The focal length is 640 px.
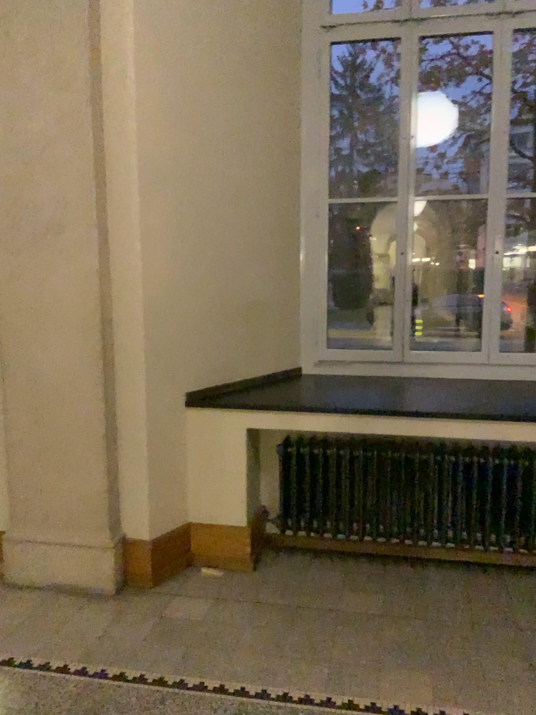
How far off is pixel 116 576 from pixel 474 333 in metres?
2.55

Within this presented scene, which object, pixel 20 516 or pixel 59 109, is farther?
pixel 20 516

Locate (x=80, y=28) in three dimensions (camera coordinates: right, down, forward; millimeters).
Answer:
(-847, -1484, 2888)

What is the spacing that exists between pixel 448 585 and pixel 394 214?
7.30ft

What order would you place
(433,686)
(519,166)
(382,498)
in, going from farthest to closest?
(519,166), (382,498), (433,686)

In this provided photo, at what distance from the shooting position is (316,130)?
402cm

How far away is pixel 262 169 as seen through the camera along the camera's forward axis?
3818 millimetres

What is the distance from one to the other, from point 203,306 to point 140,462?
2.94 ft

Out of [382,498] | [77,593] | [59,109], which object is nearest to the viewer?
[59,109]

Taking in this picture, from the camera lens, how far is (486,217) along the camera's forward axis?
3882 millimetres

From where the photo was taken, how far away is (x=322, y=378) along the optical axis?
415cm

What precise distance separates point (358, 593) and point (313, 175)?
8.19 feet

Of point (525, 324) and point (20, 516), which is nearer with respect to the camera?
point (20, 516)

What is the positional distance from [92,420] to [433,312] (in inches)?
87.4

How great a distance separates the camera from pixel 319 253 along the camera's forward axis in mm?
4115

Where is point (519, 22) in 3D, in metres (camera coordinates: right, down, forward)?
(1.45, -1.93, 3.66)

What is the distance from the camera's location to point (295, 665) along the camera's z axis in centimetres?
253

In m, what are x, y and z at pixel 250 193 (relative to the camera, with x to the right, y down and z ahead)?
(-0.10, -0.96, 3.73)

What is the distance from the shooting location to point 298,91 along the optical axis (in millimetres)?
4023

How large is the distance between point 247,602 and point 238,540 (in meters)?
0.42

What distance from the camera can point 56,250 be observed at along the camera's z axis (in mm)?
3007

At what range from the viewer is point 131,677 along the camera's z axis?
246 centimetres

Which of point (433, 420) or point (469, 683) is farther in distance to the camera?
point (433, 420)
